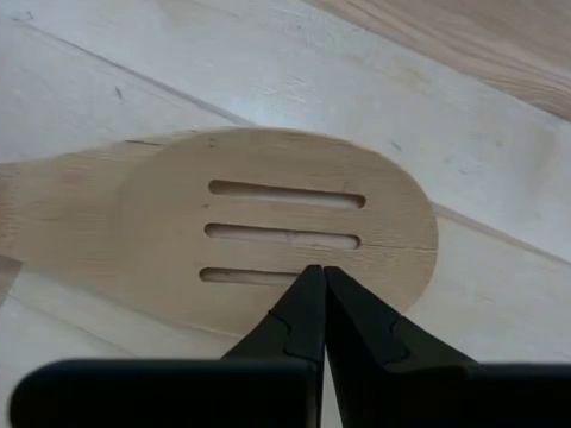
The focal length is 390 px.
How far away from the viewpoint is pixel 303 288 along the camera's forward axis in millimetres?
88

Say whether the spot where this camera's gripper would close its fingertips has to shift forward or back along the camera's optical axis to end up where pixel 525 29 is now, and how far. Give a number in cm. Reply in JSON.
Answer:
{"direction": "forward", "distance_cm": 1.9}

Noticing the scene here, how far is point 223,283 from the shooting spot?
106 mm

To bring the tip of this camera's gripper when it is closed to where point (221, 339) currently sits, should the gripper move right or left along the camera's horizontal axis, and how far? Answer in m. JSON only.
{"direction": "left", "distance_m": 0.029}

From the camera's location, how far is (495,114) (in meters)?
0.12

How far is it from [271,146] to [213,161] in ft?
0.05

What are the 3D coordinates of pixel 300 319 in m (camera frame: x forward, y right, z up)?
(0.072, 0.003, -0.020)

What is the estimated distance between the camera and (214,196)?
10.7 centimetres

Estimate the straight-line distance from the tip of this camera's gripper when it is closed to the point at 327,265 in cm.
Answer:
0.4

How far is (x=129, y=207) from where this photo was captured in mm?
104

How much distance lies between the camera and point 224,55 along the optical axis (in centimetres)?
11.8

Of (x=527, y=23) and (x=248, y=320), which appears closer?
(x=248, y=320)

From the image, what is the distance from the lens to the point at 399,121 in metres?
0.12

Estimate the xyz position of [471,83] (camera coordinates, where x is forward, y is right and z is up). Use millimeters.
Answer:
(124, 60, 42)

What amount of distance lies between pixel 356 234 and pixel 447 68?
63 millimetres

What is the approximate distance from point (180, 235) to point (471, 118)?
97 millimetres

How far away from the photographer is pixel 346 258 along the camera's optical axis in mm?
109

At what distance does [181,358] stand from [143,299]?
2.0 centimetres

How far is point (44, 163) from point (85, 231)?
0.070 ft

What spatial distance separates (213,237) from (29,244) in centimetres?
4.8

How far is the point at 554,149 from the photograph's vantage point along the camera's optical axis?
12.4 centimetres

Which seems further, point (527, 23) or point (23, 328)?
point (527, 23)

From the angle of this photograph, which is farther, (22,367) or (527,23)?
(527,23)

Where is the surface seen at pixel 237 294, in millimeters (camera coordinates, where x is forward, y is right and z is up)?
(107, -13, -22)

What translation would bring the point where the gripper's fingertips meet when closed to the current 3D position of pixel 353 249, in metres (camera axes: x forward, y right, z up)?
(0.001, 0.008, 0.009)
